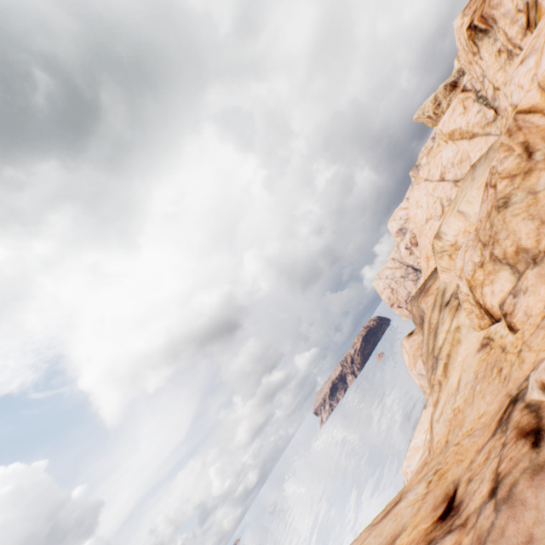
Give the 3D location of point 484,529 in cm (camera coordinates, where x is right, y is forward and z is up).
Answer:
(254, 327, -308)

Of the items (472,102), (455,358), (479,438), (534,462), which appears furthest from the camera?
(472,102)

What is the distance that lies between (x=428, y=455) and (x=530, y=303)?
6304 mm

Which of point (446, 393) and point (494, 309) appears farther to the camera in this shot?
point (446, 393)

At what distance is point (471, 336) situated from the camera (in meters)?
9.79

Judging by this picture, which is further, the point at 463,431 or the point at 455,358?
the point at 455,358

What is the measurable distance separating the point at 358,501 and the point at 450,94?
116084 mm

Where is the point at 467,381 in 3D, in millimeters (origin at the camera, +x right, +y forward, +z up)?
(5738, 8000, -3213)

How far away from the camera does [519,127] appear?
7.36 metres

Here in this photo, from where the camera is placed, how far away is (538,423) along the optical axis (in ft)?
12.7

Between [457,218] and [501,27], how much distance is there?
759 cm

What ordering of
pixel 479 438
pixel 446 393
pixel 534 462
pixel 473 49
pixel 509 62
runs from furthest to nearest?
pixel 473 49, pixel 509 62, pixel 446 393, pixel 479 438, pixel 534 462

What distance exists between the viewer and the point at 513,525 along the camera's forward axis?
3.00 metres

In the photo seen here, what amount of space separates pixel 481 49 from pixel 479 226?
9348 millimetres

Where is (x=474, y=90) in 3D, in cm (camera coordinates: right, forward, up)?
(1302, 1755, 1171)

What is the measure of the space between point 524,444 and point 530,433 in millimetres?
215

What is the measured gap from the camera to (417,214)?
25453mm

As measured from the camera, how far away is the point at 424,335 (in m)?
13.9

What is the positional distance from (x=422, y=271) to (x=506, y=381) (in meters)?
19.8

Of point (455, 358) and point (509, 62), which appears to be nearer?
point (455, 358)

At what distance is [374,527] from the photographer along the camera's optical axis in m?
6.49

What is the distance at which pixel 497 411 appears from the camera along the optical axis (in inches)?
207

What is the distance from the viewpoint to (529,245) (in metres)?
6.98
